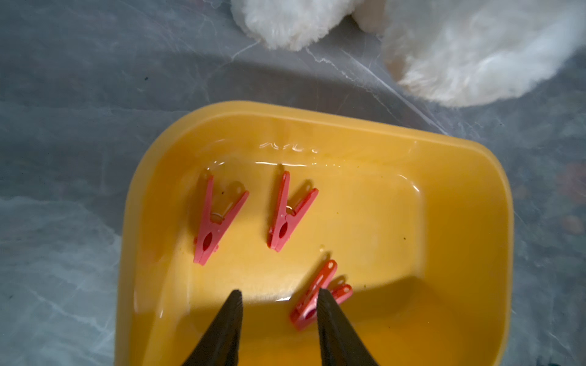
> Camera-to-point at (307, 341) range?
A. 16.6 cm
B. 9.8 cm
A
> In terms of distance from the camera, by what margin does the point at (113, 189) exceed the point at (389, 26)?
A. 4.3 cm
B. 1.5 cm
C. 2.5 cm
C
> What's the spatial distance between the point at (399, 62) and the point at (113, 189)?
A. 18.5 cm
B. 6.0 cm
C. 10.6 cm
A
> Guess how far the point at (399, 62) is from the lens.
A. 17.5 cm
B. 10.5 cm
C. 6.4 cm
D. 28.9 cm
B
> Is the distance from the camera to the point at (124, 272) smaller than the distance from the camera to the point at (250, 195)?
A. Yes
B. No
A
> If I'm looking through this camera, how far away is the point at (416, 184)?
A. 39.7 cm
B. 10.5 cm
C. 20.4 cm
C
